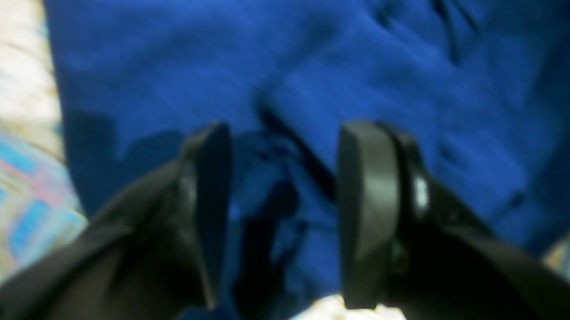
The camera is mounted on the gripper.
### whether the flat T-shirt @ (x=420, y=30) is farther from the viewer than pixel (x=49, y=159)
Yep.

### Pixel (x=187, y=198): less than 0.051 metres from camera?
Nope.

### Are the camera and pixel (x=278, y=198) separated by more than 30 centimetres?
Nope.

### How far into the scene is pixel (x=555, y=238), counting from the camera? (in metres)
0.25 metres.

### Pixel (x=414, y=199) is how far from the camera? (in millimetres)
85 millimetres.

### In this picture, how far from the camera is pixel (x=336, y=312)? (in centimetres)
20 centimetres.

